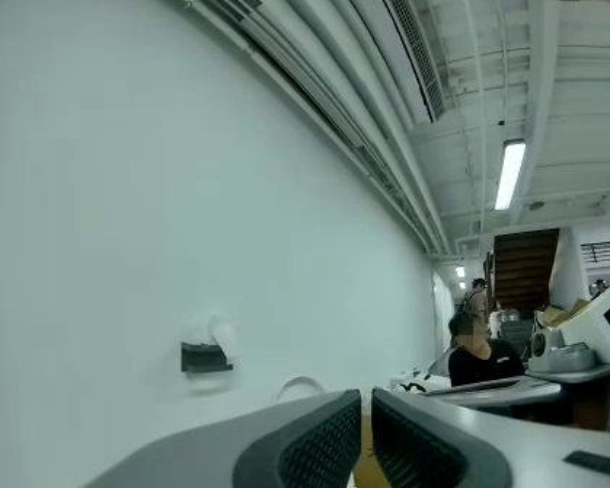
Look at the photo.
[request] Between the spot at (332, 230) and the spot at (456, 264), which is nearer the lens?
[reply] the spot at (332, 230)
[request] How far back from the lens is the spot at (229, 105)?
[reply] 1.02 metres from the camera.
[request] Range to the spot at (415, 388)?
[reply] About 1.21 metres.
[request] From where the camera stands, is the spot at (425, 452) or the spot at (437, 239) closer?
[reply] the spot at (425, 452)
[request] How far off is the spot at (229, 105) from the spot at (332, 230)?
[reply] Roughly 0.95 metres in a straight line.
[request] Tell me the distance between the camera and the spot at (322, 198).
[reply] I'd estimate 1.49 metres.
